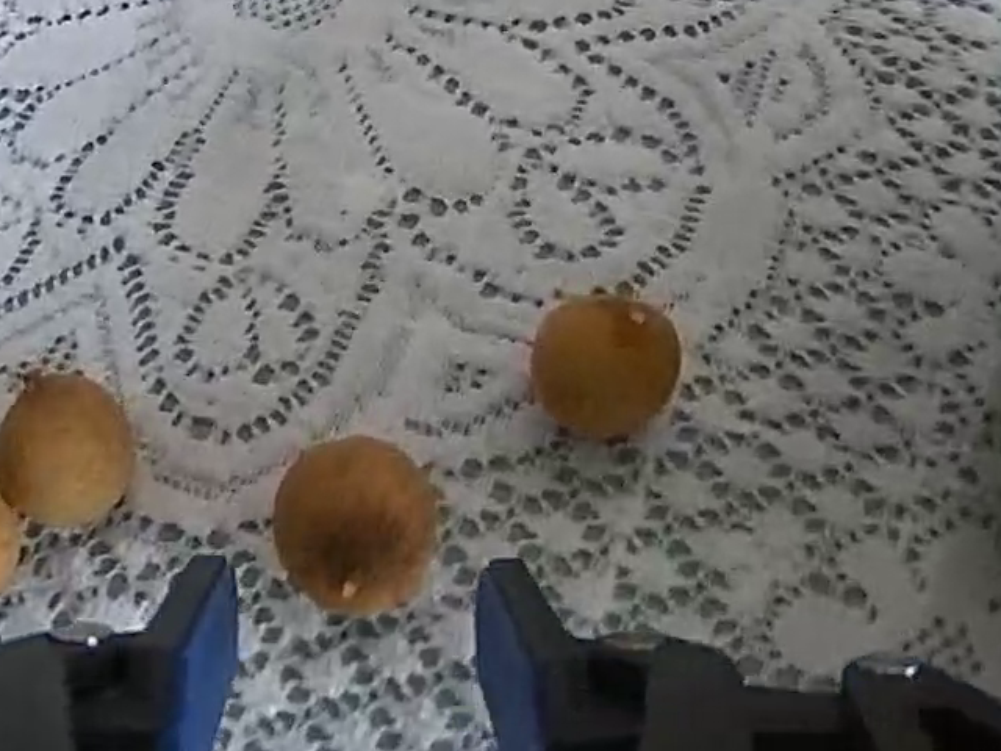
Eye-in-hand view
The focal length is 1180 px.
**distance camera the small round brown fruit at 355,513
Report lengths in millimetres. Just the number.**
187

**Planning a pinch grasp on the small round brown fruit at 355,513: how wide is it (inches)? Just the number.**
1.0

